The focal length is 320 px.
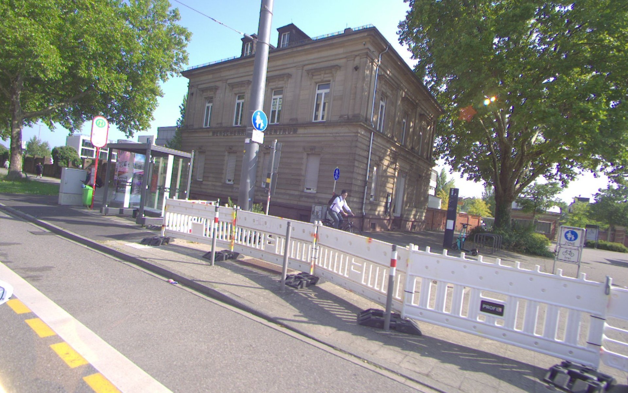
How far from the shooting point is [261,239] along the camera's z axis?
6.72m

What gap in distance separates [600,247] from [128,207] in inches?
1845

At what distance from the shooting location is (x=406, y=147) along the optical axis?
2112 cm

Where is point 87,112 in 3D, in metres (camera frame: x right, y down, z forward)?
(-19.33, -7.55, 27.40)

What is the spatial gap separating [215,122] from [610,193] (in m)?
43.8

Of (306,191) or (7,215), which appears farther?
(306,191)

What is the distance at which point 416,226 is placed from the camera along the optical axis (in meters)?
24.9

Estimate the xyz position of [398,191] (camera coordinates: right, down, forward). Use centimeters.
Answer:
(583, -94, 2257)

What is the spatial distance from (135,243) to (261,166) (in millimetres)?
13029

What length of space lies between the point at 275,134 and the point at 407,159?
8696mm

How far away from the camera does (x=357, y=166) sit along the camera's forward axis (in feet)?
54.7

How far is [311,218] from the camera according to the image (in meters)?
17.3

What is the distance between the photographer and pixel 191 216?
775 centimetres

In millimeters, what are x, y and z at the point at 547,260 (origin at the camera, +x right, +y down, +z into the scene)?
(12206, 2787, 16986)

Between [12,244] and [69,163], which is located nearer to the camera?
[12,244]

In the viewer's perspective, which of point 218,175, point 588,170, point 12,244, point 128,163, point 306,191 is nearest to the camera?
point 12,244

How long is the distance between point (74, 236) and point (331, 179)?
11648 millimetres

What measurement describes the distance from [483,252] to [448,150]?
17.3m

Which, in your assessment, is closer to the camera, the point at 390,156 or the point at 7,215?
the point at 7,215

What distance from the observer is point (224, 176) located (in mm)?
22378

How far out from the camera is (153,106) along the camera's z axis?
29.6m

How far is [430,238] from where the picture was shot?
19.2 m

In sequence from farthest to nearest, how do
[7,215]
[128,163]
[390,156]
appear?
[390,156]
[128,163]
[7,215]
